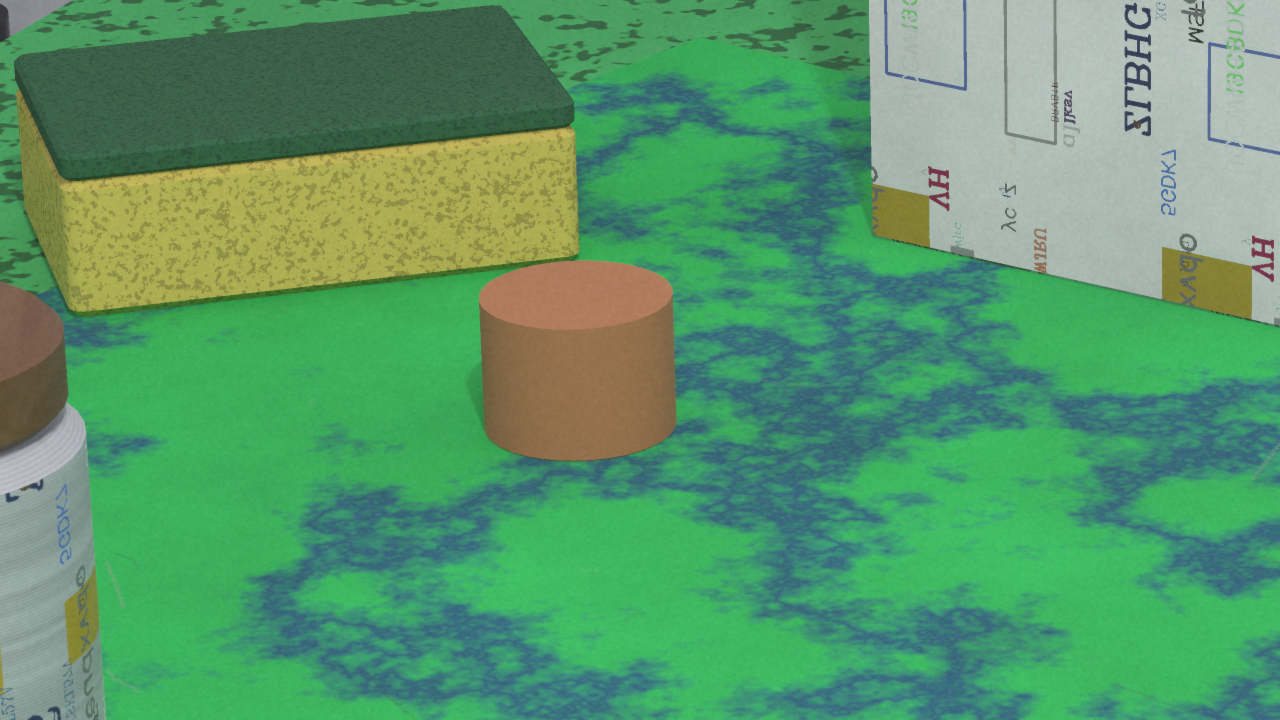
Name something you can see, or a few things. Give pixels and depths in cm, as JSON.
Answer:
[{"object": "cap", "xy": [578, 360], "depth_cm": 111.8}]

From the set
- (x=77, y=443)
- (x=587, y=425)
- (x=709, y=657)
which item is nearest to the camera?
(x=77, y=443)

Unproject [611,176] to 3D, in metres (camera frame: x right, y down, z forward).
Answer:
(-0.006, -0.041, 1.281)

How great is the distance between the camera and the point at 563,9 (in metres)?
1.397

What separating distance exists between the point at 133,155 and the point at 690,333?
122mm

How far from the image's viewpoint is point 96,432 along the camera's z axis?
45.20 inches

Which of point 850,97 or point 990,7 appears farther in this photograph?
point 850,97

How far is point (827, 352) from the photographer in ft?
3.861

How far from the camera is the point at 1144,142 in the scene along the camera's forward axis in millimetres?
1187

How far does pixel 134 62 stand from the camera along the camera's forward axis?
1.250 metres

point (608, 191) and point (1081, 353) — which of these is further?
point (608, 191)

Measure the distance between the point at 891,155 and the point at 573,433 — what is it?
138 mm

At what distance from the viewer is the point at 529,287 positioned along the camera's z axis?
1.138 metres

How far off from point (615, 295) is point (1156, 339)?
120 millimetres

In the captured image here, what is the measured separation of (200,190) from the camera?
3.946 ft

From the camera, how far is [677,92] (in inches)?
52.53

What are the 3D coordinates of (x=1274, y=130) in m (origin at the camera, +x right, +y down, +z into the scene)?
(0.129, -0.047, 1.167)

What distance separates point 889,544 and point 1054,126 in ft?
0.489
